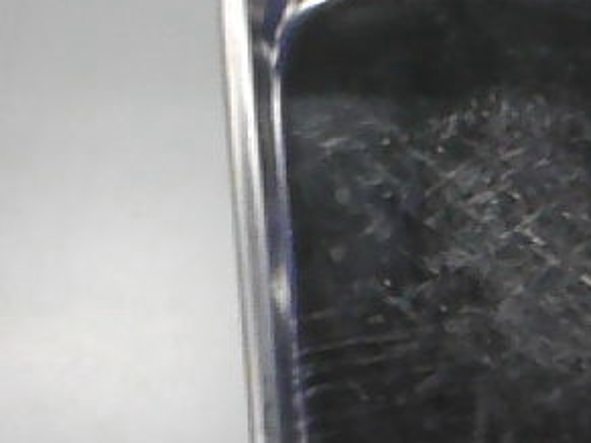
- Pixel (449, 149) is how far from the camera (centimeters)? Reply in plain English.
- As far as I can tell, pixel (449, 149) is 15.3 cm from the camera.
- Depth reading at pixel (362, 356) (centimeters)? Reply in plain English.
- Looking through the camera, pixel (362, 356) is about 14.6 cm away.
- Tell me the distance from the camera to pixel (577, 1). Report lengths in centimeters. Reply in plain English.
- The distance between the lens and pixel (577, 1) is 17.3 cm.
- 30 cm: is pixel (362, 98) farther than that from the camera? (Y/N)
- N
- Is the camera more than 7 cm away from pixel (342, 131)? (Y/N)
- Y
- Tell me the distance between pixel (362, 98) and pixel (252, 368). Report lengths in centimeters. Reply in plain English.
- A straight line from pixel (362, 98) to pixel (252, 368) would be 4.4 cm long.
